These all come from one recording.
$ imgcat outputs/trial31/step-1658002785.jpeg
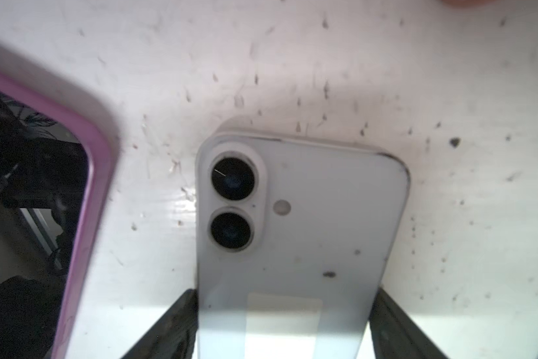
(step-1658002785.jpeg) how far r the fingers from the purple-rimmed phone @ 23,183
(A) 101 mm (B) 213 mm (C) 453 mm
A
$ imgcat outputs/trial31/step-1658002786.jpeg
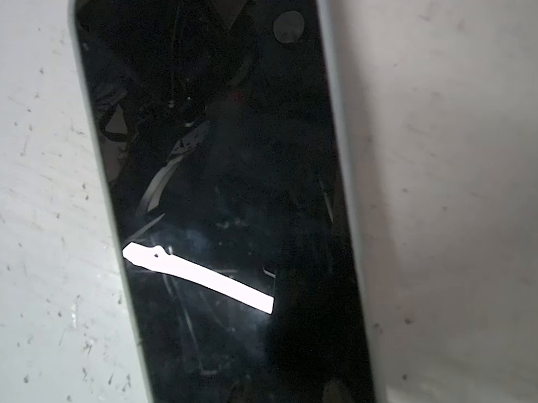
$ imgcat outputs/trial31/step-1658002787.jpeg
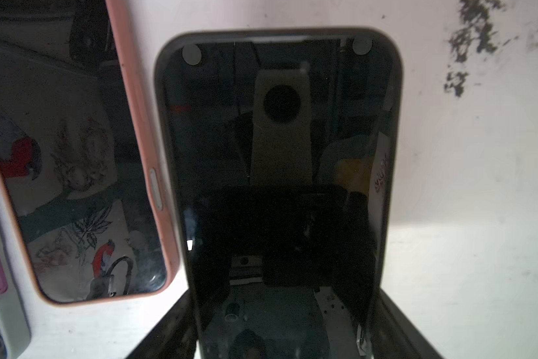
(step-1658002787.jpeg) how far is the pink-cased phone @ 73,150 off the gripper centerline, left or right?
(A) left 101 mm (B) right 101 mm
A
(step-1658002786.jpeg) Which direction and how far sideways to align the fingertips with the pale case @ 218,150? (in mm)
Left 18 mm
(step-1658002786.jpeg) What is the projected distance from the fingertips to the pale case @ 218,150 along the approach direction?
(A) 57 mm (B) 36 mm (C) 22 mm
B
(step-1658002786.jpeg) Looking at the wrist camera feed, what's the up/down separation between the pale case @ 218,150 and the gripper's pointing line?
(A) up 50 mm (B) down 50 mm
A
